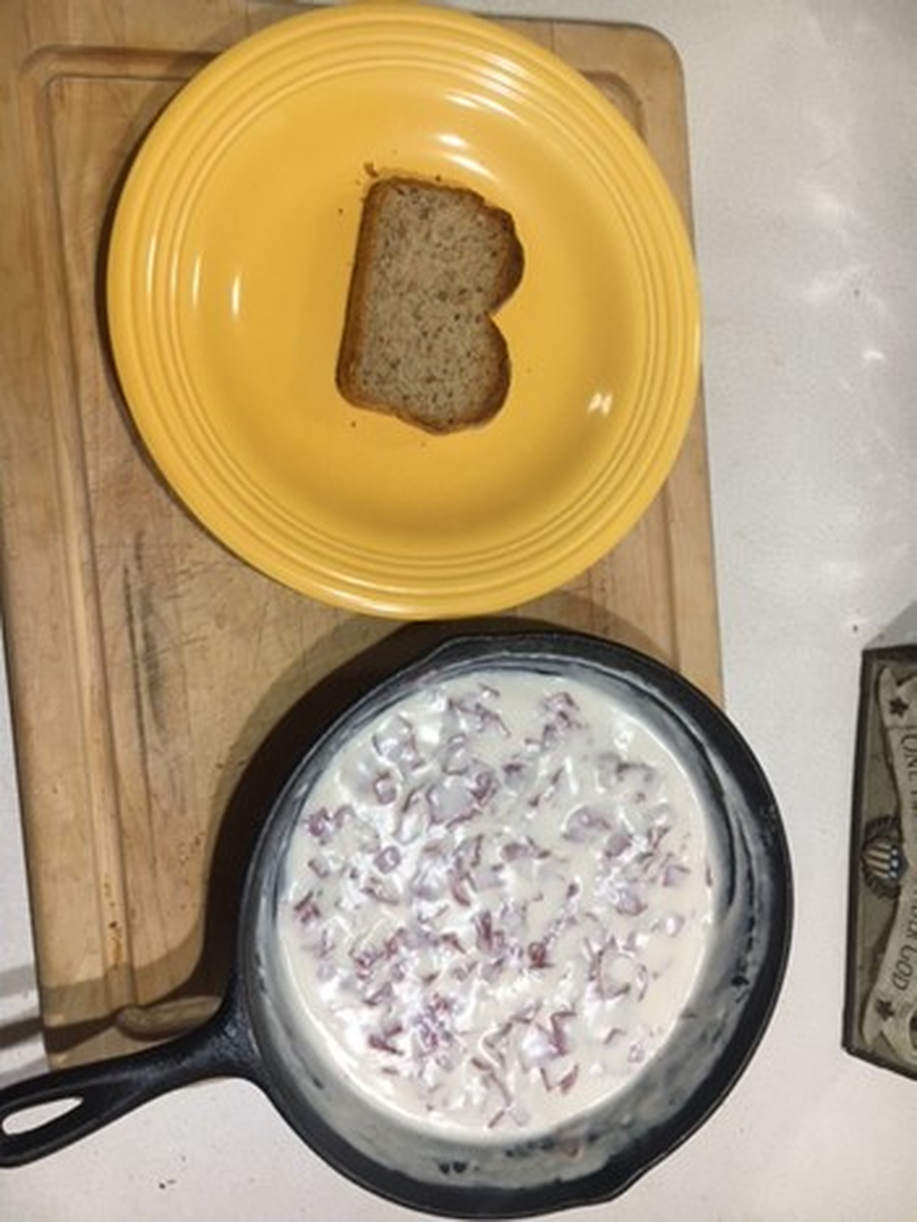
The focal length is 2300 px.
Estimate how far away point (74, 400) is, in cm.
100.3
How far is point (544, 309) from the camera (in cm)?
105.6
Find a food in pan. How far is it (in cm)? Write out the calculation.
Pixel: (497, 899)
Edges: (419, 1118), (576, 680)
Size in pixels = √((576 − 419)² + (1118 − 680)²) = 465 px
Physical size ≈ 21.0 cm
Distance = focal length × physical size / size in pixels = 2300 × 21.0 / 465 = 103.9 cm
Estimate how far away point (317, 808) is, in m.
1.010
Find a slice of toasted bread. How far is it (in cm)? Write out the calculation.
Pixel: (429, 304)
Edges: (424, 426), (434, 184)
Size in pixels = √((434 − 424)² + (426 − 184)²) = 242 px
Physical size ≈ 11.0 cm
Distance = focal length × physical size / size in pixels = 2300 × 11.0 / 242 = 104.5 cm
